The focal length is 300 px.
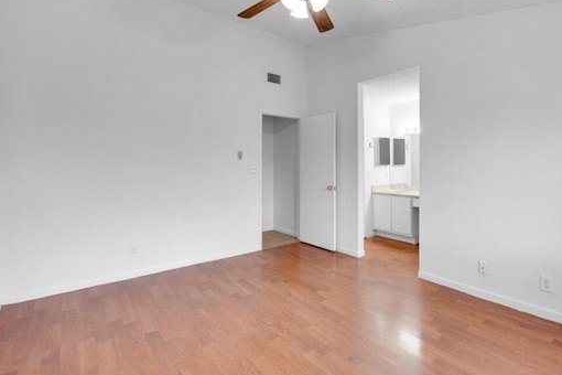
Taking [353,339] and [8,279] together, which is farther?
[8,279]

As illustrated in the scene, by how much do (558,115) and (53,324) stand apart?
4442 mm

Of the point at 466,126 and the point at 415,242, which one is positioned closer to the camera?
the point at 466,126

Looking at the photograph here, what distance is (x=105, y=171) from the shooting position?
329 centimetres

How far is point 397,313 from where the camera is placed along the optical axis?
8.48 ft

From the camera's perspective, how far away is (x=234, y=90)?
4.06 m

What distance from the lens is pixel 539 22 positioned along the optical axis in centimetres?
227

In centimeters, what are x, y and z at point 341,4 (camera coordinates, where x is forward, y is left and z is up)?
(302, -65, 196)

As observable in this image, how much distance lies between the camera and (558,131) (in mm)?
2239

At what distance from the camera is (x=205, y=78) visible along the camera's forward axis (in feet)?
12.5

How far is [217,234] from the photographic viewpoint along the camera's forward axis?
161 inches

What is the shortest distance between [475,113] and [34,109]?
418cm

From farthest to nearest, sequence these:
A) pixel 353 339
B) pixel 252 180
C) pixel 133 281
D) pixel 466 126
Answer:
1. pixel 252 180
2. pixel 133 281
3. pixel 466 126
4. pixel 353 339

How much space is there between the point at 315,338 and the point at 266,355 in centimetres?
40

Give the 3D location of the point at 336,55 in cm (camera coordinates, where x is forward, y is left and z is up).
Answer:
(419, -83, 194)

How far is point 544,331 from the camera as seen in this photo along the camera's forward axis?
7.33 ft

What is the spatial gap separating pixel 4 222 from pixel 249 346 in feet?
8.00

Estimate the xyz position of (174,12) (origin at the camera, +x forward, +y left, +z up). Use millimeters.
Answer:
(3536, 1243, 2081)

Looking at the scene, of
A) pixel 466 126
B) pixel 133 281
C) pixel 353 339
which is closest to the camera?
pixel 353 339

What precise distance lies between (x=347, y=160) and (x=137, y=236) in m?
2.79

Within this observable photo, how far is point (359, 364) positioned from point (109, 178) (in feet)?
9.64

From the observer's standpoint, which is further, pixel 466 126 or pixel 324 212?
pixel 324 212

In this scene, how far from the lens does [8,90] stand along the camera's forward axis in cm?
282
